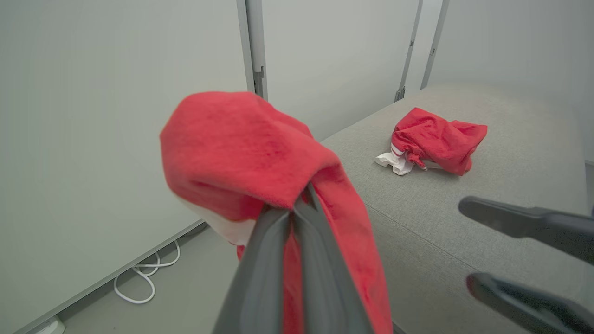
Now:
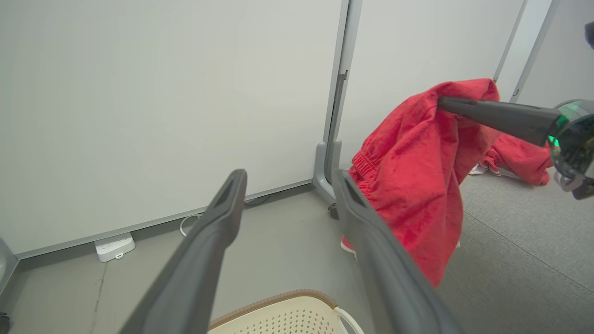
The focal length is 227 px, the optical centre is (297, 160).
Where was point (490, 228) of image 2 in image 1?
[424, 239]
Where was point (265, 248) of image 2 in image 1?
[218, 282]
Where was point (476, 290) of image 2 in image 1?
[421, 299]
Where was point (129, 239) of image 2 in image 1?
[54, 324]
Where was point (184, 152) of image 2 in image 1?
[83, 213]
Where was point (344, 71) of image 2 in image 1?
[259, 68]
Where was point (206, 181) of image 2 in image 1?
[126, 233]
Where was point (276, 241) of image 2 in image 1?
[228, 270]
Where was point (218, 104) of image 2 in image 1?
[108, 146]
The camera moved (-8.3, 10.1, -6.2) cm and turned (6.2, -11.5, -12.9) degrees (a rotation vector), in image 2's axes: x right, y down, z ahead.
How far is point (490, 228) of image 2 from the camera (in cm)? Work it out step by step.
In image 1: (424, 239)
Lens distortion: small
Without the rotation = (424, 239) rotated by (-6.2, 11.5, 12.9) degrees = (472, 320)
Disparity in y = 320 - 228 = 92 px
Pixels from centre = 320 - 160 = 160 px
Depth = (focal length * move down - pixels from centre * move ahead) / disparity = (227 * 10.1 - 160 * (-6.2)) / 92 = (2292.7 - (-992)) / 92 = 3284.7 / 92 = 35.7 cm
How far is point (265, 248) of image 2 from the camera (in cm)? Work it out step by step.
In image 1: (218, 282)
Lens distortion: small
Without the rotation = (218, 282) rotated by (-6.2, 11.5, 12.9) degrees = (235, 291)
Disparity in y = 291 - 248 = 43 px
Pixels from centre = 291 - 160 = 131 px
Depth = (focal length * move down - pixels from centre * move ahead) / disparity = (227 * 10.1 - 131 * (-6.2)) / 43 = (2292.7 - (-812.2)) / 43 = 3104.9 / 43 = 72.2 cm
